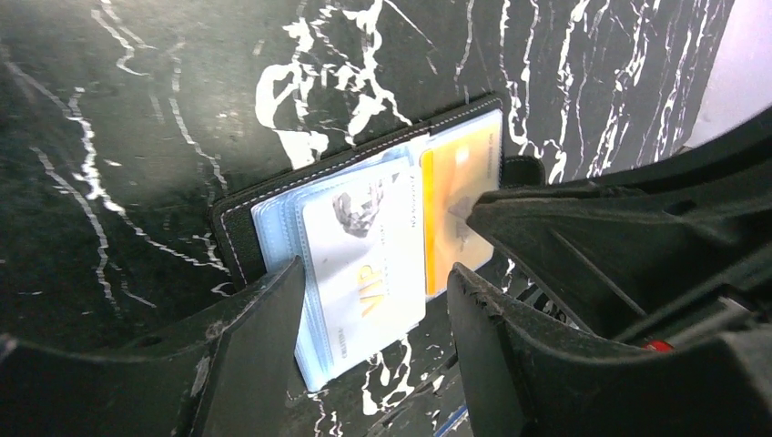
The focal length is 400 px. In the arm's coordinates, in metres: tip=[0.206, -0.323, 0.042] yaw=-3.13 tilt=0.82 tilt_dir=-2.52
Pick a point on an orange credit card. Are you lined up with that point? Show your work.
Orange credit card: pixel (462, 158)
Where the gripper would land if lowered vertically: (343, 250)
Error right in the image: about 0.070 m
Error up in the image: about 0.026 m
Image right, in the arm's axes = (cos(yaw), sin(yaw)) = (cos(-3.13), sin(-3.13)) = (-1.000, -0.012)
Image up, in the arm's axes = (-sin(yaw), cos(yaw)) = (0.012, -1.000)
Move = error right * image right + error up * image up = 0.070 * (-1.000, -0.012) + 0.026 * (0.012, -1.000) = (-0.070, -0.027) m
Goal = tip + move = (0.206, -0.323) + (-0.070, -0.027) = (0.136, -0.350) m
Distance to move = sqrt((-0.070)^2 + (-0.027)^2) = 0.075 m
Lined up (within 0.02 m)? 0.075 >= 0.02, so no
